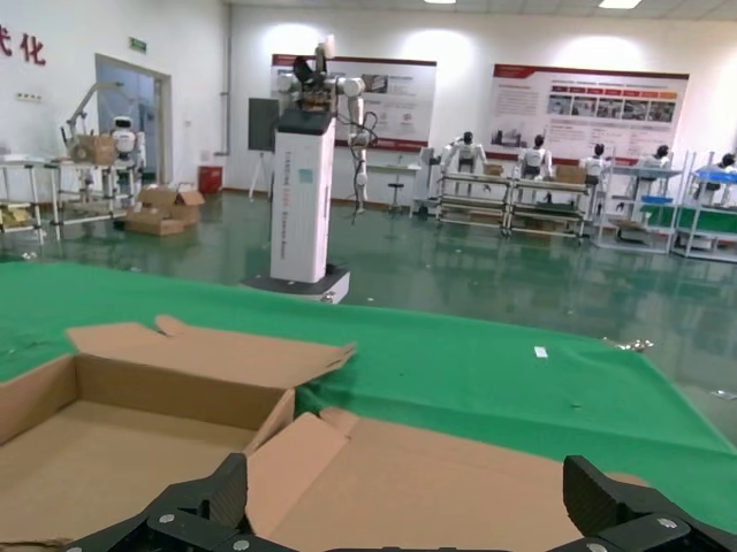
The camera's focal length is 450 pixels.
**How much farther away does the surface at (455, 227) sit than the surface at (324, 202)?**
3.28 metres

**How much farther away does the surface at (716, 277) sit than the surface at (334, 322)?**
3.70 metres

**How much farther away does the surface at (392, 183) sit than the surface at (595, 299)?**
2.85 metres

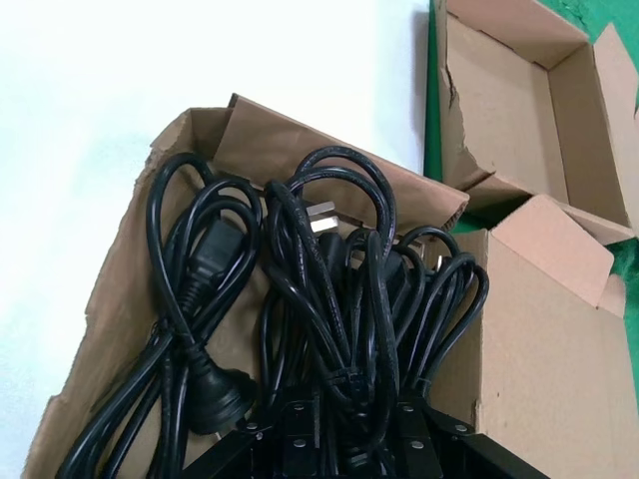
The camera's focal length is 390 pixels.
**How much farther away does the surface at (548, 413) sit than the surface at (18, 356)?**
0.10 metres

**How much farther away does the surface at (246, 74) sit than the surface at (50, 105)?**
0.06 metres

